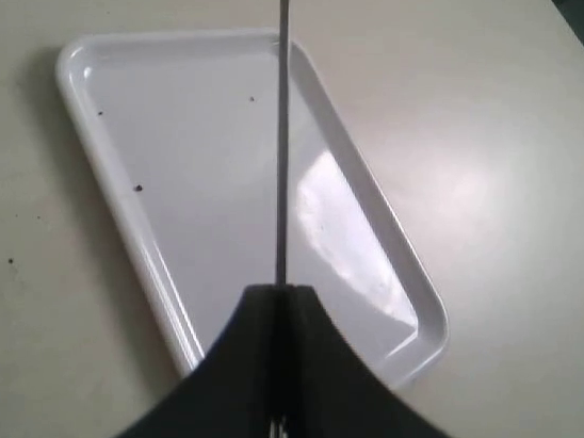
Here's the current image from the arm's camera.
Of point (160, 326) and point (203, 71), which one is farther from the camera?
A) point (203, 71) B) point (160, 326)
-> A
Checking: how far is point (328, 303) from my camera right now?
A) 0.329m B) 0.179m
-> A
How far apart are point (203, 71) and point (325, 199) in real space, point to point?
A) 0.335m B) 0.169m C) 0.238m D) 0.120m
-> D
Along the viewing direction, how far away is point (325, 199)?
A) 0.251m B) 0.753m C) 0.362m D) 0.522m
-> C
